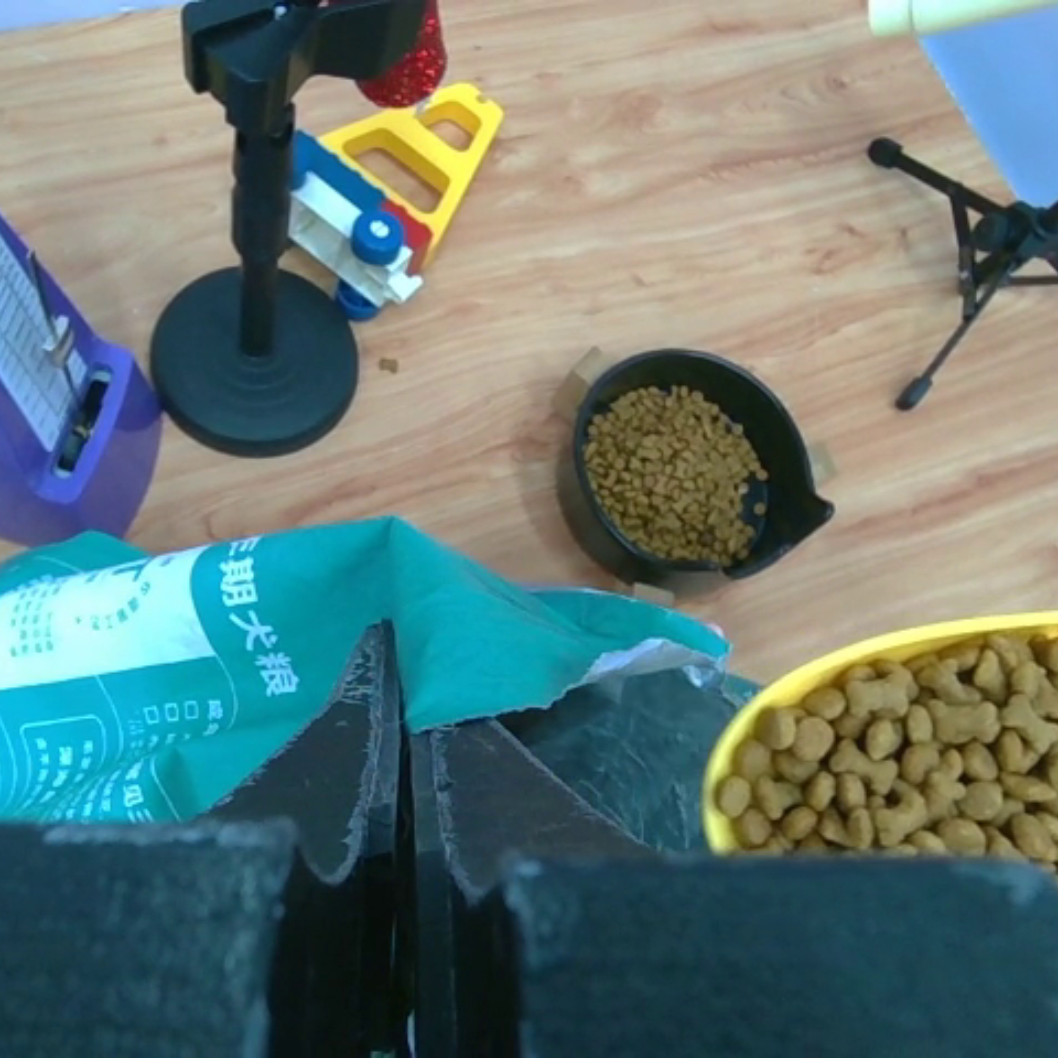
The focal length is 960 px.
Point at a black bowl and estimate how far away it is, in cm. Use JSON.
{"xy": [799, 512], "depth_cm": 48.3}
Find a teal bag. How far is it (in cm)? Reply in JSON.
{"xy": [78, 695], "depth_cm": 18.2}
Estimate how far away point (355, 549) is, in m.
0.161
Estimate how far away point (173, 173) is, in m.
0.545
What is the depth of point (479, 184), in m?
0.579
